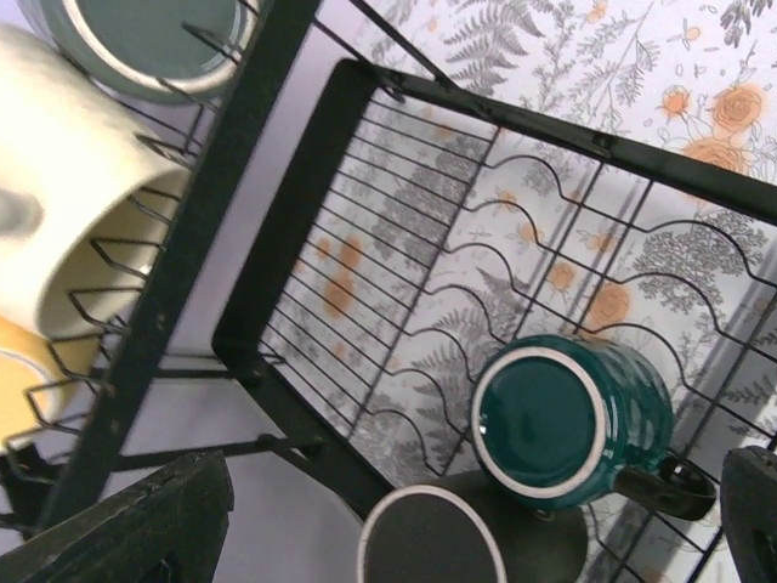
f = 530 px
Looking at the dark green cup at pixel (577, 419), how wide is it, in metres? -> 0.076
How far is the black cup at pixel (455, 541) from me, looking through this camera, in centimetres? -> 23.4
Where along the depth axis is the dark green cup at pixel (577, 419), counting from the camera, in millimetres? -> 237
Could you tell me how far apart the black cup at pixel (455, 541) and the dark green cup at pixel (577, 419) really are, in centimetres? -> 7.7
